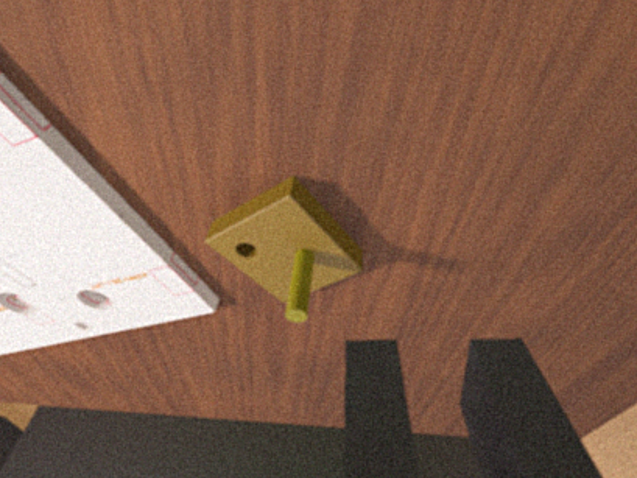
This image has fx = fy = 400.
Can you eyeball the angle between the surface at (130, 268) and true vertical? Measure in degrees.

90

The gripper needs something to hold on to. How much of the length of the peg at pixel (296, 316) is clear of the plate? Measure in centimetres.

3.9

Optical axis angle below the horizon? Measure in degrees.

45

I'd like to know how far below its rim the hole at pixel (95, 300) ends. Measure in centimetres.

1.0

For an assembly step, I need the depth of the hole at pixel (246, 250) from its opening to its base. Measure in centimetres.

0.9

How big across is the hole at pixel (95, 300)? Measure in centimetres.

2.2

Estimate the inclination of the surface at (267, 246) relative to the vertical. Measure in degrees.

90

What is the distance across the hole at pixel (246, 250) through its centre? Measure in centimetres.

1.2

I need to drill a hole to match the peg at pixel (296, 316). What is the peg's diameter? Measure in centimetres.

1.0

